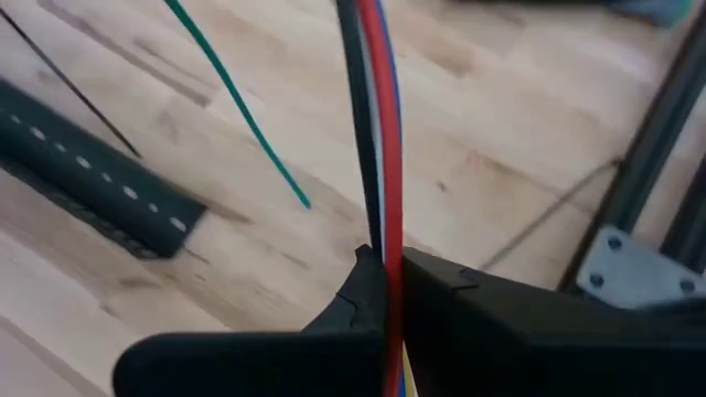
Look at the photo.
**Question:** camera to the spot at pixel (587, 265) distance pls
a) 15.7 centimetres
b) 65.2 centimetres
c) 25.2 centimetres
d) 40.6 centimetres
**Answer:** c

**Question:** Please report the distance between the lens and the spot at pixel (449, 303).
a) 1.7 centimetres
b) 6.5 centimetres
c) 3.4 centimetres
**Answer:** b

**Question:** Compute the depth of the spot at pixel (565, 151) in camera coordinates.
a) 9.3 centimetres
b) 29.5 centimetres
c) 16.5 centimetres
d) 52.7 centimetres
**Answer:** b

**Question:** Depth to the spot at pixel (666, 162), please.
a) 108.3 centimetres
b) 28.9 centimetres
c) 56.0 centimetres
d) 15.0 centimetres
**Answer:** b

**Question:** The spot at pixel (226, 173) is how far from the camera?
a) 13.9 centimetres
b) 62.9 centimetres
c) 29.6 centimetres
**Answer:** c

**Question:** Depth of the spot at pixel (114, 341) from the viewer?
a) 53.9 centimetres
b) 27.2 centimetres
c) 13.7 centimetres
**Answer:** b

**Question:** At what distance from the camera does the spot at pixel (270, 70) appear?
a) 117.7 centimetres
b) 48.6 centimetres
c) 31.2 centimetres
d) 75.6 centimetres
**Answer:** c

